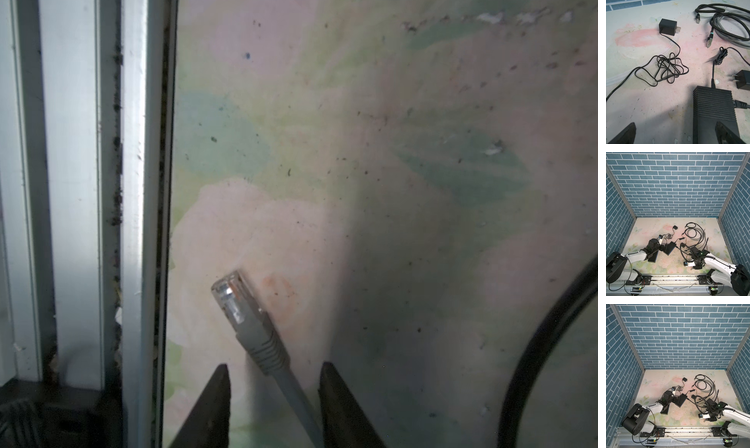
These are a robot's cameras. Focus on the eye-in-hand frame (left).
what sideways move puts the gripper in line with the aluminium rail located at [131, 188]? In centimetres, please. Should be 5.4cm to the left.
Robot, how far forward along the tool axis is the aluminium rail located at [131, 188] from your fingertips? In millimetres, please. Estimated 38mm.
